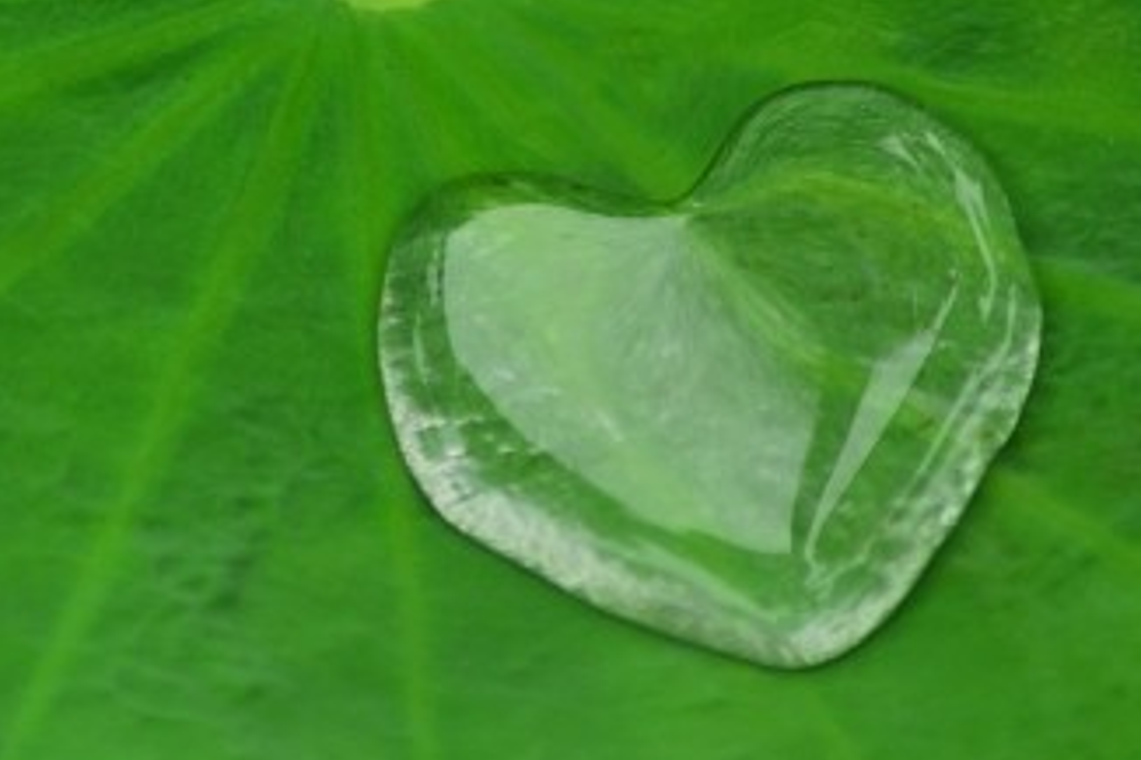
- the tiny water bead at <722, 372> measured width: 54 millimetres.
